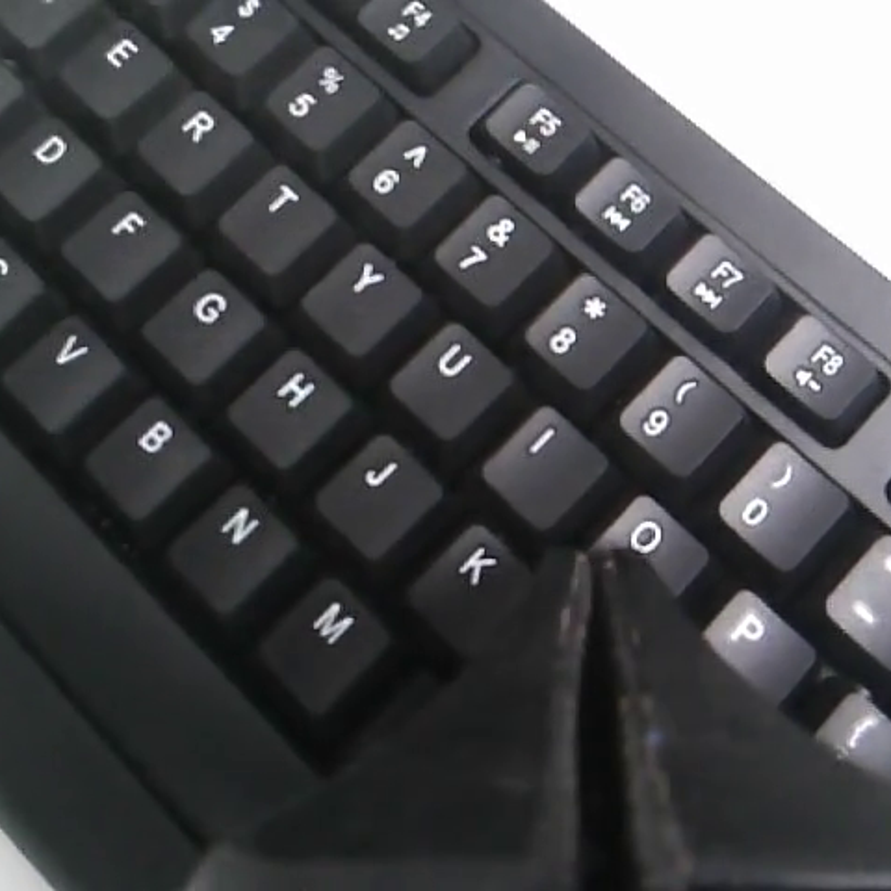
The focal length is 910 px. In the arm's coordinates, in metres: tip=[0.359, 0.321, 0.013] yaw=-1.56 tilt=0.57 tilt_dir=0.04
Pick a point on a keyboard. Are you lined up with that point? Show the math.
Keyboard: pixel (381, 305)
Where the gripper would land: (590, 662)
Error right in the picture ≈ -0.032 m
Error up in the picture ≈ 0.052 m
Picture right, in the arm's axes = (cos(yaw), sin(yaw)) = (cos(-1.56), sin(-1.56)) = (0.011, -1.000)
Picture up, in the arm's axes = (-sin(yaw), cos(yaw)) = (1.000, 0.011)
Move = error right × picture right + error up × picture up = -0.032 × (0.011, -1.000) + 0.052 × (1.000, 0.011) = (0.052, 0.033) m
Target = tip + move = (0.359, 0.321) + (0.052, 0.033) = (0.411, 0.354) m
Distance to move = √(0.052² + 0.033²) = 0.062 m
Lined up (within 0.02 m)? 0.062 ≥ 0.02, so no
